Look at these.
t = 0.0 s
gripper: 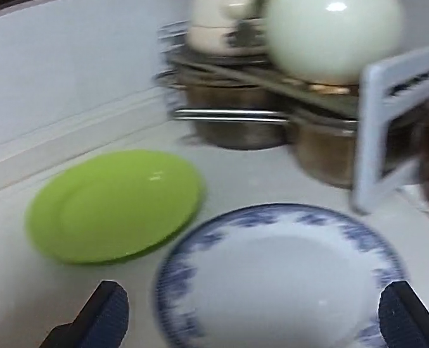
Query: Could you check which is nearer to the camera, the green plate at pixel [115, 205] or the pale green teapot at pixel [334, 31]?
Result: The pale green teapot.
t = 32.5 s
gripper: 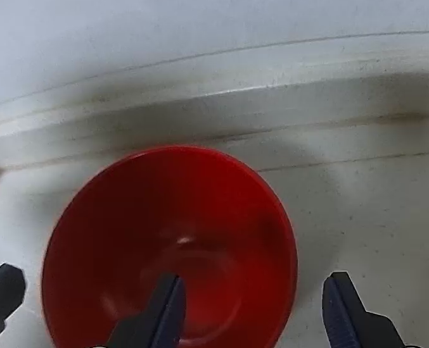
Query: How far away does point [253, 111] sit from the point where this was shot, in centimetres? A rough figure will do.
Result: 24 cm.
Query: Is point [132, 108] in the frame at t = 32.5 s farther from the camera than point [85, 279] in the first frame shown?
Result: Nope.
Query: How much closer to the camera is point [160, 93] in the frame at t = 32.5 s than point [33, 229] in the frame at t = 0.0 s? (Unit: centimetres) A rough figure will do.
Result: 18 cm.
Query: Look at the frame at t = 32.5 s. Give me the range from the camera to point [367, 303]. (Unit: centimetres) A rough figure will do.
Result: 18 cm.
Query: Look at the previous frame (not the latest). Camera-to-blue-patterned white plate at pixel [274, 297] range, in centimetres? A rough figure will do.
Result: 32 cm.
